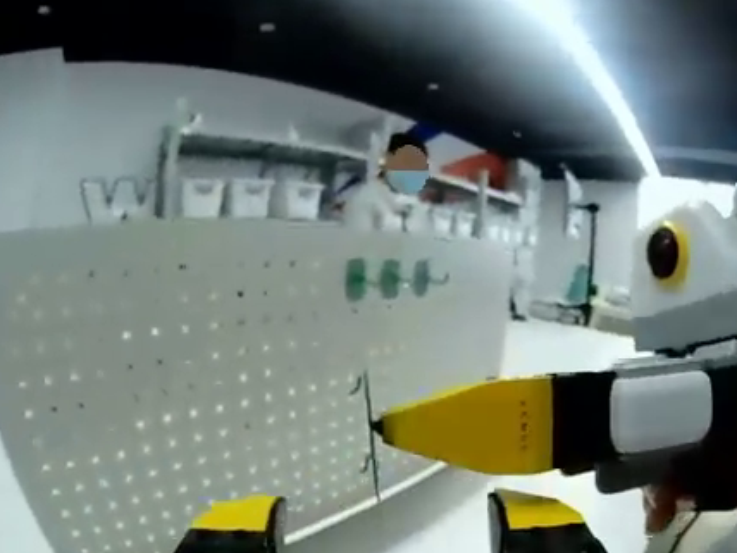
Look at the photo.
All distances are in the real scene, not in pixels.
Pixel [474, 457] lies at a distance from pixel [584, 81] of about 374 cm.
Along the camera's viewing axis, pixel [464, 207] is 416 cm out.
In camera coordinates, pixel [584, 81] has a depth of 263 cm.
